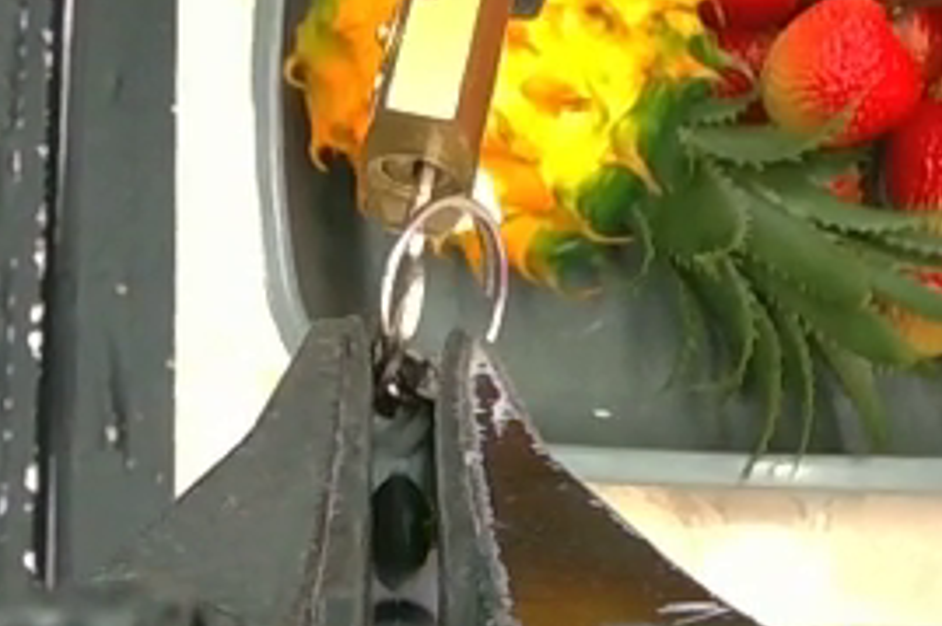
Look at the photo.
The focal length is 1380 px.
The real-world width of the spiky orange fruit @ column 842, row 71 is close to four centimetres.
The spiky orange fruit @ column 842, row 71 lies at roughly thirty-four centimetres from the camera.
